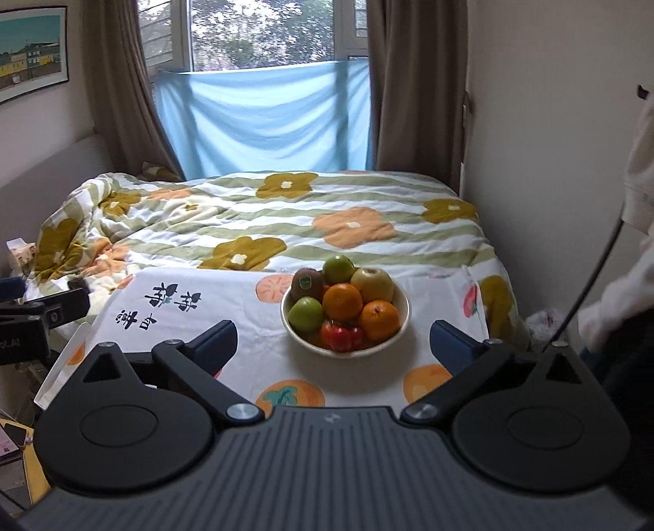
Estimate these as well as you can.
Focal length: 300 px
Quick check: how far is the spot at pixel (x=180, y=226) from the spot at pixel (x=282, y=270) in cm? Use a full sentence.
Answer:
Between the spot at pixel (x=180, y=226) and the spot at pixel (x=282, y=270), the distance is 57.2cm.
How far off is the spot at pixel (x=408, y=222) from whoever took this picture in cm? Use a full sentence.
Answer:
Seen from the camera, the spot at pixel (x=408, y=222) lies at a depth of 110.9cm.
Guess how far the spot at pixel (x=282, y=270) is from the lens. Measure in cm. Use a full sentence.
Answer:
Along the camera's viewing axis, the spot at pixel (x=282, y=270) is 86.8cm out.
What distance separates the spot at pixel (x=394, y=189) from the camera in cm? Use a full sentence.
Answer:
The distance from the camera to the spot at pixel (x=394, y=189) comes out to 131.7cm.
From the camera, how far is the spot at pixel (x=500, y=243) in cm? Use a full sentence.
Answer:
The spot at pixel (x=500, y=243) lies at roughly 115.2cm from the camera.
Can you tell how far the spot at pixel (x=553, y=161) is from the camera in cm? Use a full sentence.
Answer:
The distance from the camera to the spot at pixel (x=553, y=161) is 75.0cm.
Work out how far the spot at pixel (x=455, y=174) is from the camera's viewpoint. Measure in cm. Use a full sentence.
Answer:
The picture puts the spot at pixel (x=455, y=174) at a depth of 153.3cm.
